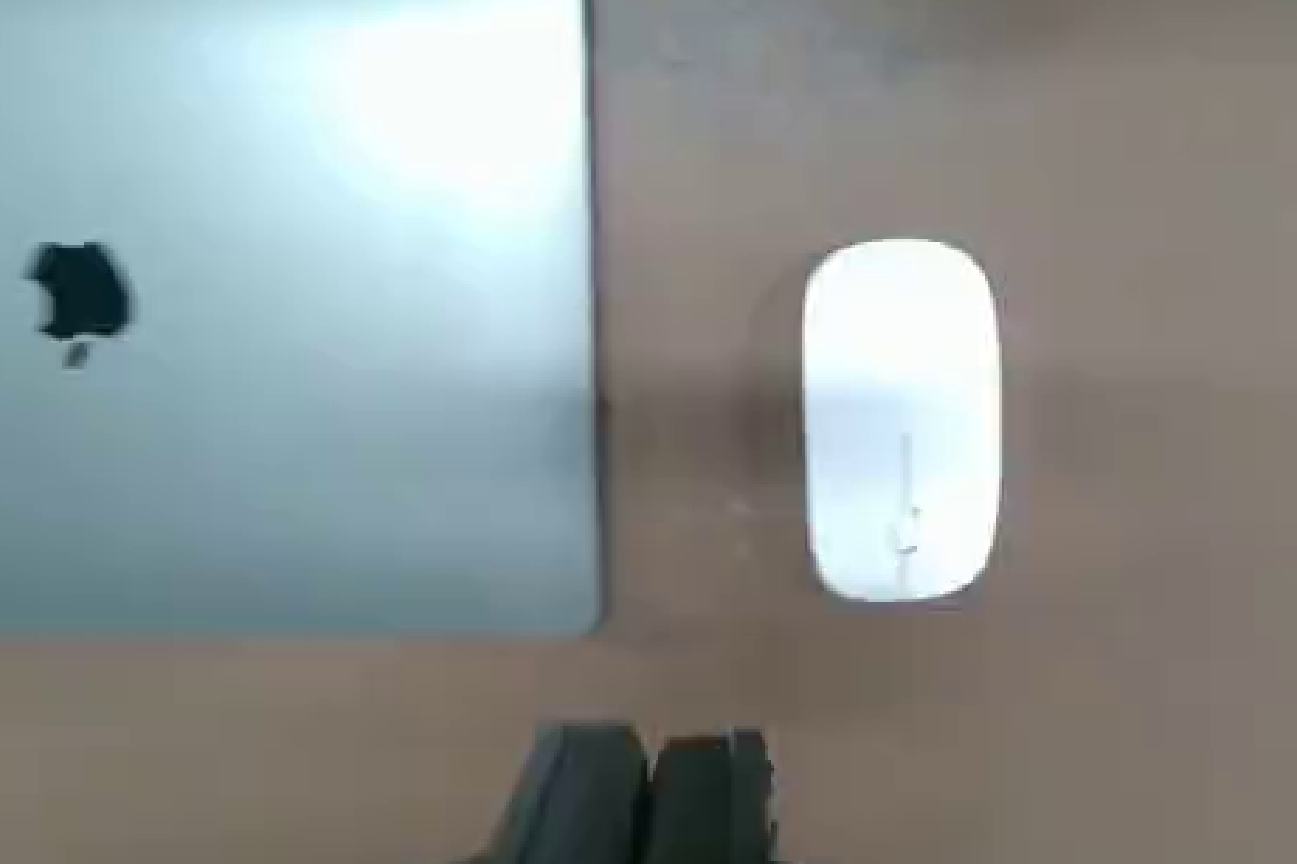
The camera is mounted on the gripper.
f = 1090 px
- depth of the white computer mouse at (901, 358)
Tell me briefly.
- That's 12.9 in.
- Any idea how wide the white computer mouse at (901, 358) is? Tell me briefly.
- Somewhere near 2.3 in.
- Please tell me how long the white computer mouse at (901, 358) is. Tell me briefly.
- Around 4.4 in, longest side.
